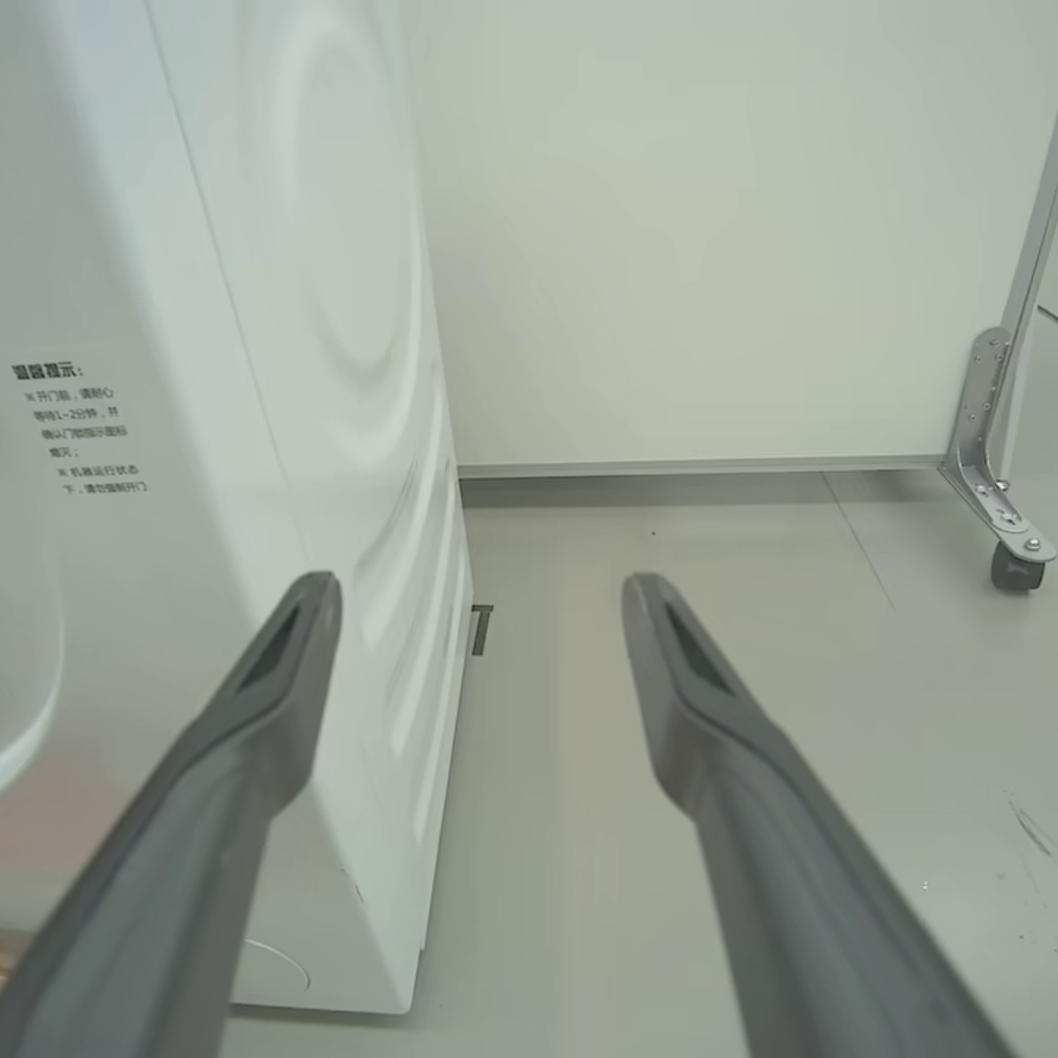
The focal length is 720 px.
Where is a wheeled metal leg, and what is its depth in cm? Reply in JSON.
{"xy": [1023, 553], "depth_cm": 72.8}
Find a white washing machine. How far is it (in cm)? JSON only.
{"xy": [37, 215], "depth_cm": 19.1}
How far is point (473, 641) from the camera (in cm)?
81.0
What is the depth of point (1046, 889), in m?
0.515
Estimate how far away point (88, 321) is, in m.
0.206
